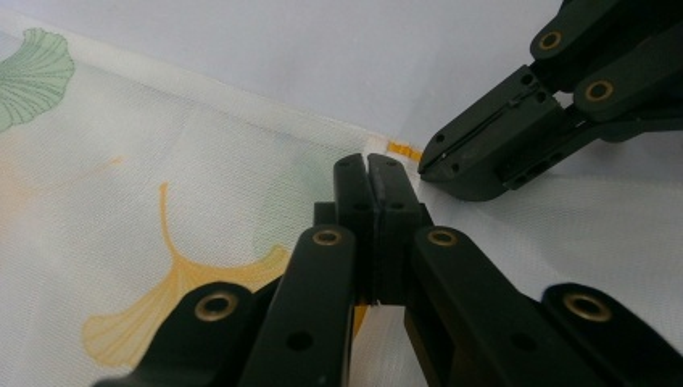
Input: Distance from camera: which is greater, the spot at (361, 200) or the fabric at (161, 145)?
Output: the fabric at (161, 145)
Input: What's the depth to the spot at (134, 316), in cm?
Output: 10.1 centimeters
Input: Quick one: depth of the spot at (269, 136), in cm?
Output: 12.7 centimeters
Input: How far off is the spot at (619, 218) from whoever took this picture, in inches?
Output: 4.5 inches
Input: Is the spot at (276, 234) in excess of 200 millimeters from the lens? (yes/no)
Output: no
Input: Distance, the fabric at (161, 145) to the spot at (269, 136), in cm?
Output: 3.9 centimeters
